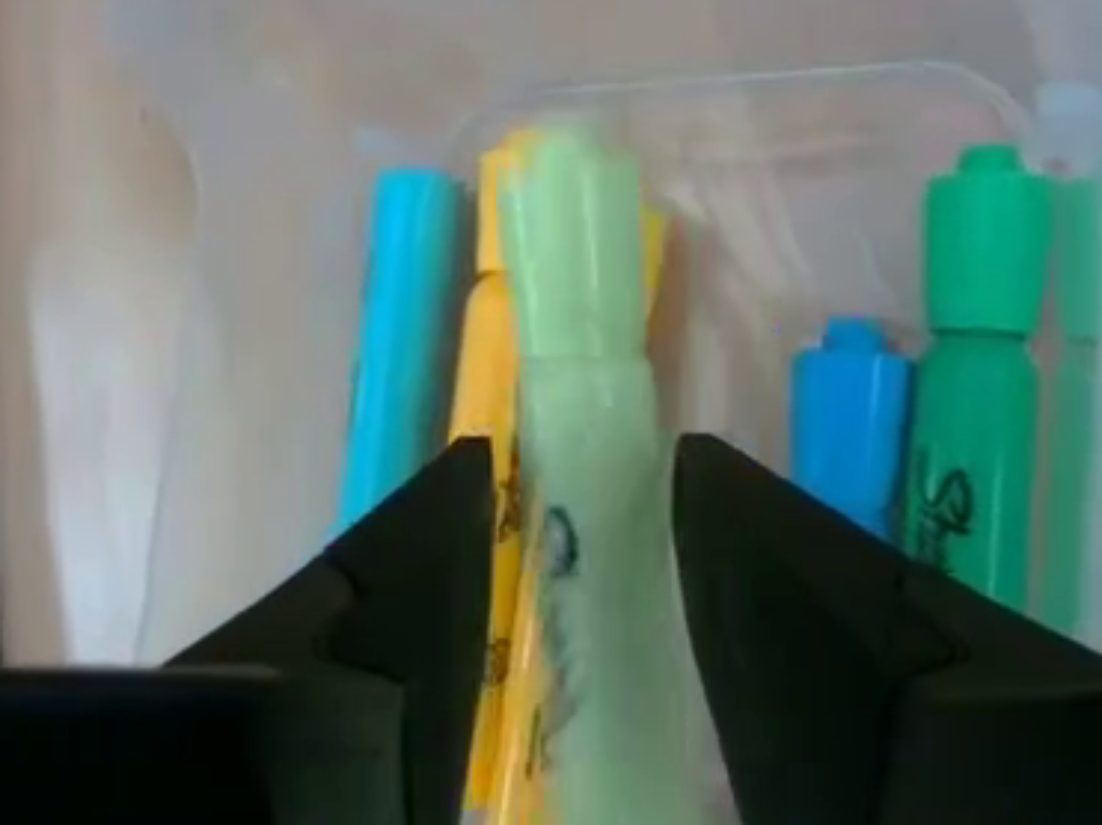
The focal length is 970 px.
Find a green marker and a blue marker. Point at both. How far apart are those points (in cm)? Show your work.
Green marker: at (987, 200), depth ≈ 13.7 cm
Blue marker: at (848, 372), depth ≈ 14.2 cm
Difference across the image ≈ 3.1 cm
Depth difference = 14.2 - 13.7 = 0.5 cm
Distance = √(difference across the image² + depth difference²) = √(3.1² + 0.5²) = 3.1 cm
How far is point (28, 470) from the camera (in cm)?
27.9
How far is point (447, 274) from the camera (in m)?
0.185
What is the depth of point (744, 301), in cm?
17.2
